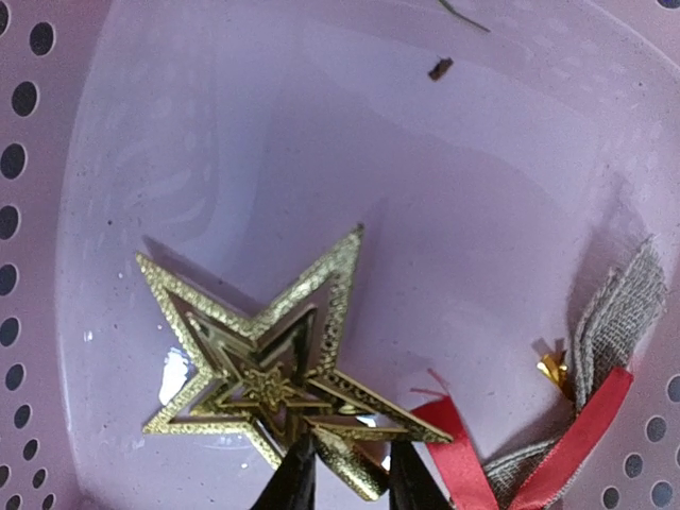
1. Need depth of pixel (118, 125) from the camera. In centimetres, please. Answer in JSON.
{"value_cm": 7.4}
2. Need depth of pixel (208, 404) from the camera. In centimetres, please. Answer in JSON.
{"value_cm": 9.0}
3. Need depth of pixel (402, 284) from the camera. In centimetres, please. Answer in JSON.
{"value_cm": 8.6}
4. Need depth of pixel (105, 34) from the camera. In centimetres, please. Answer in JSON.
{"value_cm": 6.5}
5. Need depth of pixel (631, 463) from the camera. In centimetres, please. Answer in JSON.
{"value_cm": 8.1}
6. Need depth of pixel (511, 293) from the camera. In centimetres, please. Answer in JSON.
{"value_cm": 8.7}
